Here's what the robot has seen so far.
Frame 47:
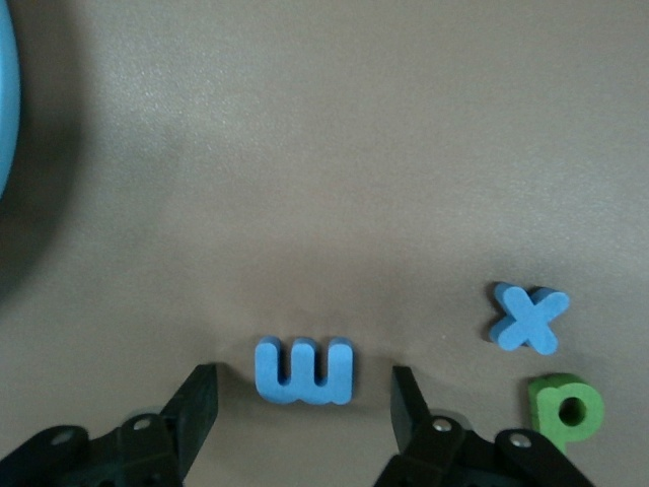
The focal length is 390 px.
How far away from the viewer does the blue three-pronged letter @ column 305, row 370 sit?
147 millimeters

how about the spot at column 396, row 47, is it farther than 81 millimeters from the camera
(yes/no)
yes

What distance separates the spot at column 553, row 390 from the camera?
146 millimeters

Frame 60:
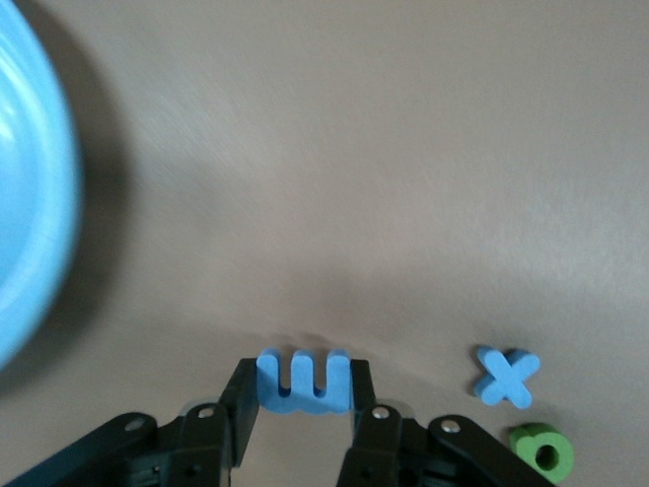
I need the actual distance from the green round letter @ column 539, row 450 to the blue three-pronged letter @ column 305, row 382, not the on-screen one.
115 millimeters

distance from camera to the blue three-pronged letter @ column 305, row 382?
151 millimeters

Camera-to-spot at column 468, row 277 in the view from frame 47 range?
148 millimeters

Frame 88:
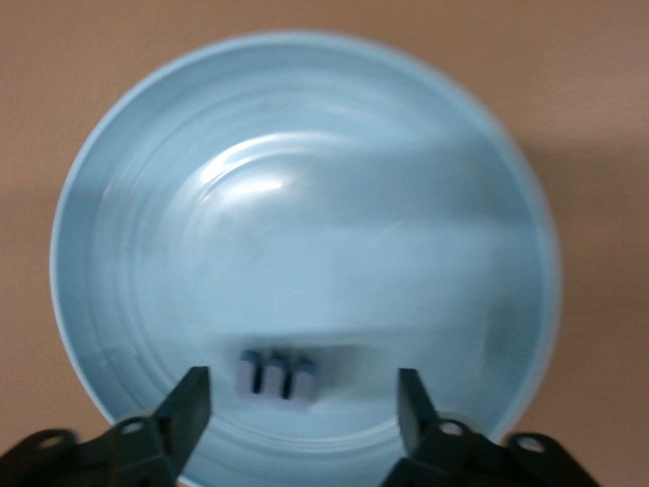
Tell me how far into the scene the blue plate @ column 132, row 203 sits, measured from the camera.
170 millimeters

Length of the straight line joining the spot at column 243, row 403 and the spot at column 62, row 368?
98 millimeters

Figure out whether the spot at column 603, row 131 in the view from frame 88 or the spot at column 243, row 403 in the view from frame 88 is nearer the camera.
the spot at column 603, row 131 in the view from frame 88

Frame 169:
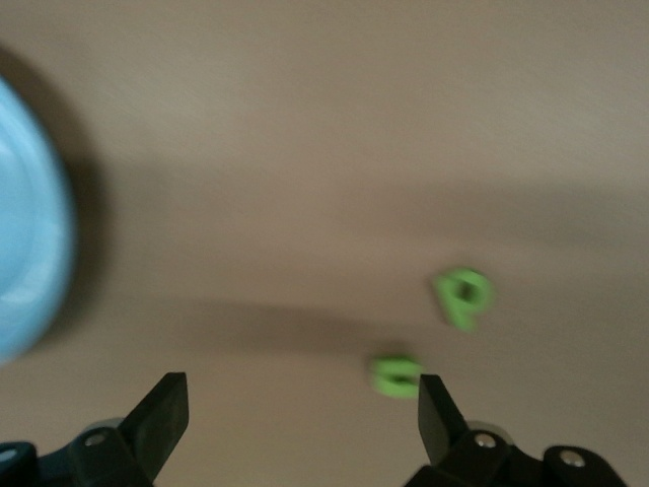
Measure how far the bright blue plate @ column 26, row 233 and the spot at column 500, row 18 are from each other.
280 millimeters

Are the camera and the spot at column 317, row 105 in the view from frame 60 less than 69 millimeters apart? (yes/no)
no

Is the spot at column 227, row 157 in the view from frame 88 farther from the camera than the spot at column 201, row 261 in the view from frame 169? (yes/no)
no

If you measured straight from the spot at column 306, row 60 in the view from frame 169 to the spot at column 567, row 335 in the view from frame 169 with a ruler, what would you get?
209 millimeters

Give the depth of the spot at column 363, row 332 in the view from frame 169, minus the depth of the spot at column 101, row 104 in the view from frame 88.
60 millimeters

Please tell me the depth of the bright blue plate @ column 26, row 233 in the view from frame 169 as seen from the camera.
225 millimeters

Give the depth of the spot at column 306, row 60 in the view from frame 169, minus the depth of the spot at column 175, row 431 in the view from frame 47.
82 millimeters

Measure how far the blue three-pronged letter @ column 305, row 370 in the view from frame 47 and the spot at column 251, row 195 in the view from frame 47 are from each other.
68 millimeters

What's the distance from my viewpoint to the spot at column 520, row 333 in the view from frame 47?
143 millimeters

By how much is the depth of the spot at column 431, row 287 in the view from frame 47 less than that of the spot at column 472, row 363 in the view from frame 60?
25 millimeters

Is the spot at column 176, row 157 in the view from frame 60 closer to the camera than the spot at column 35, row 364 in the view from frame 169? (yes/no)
yes

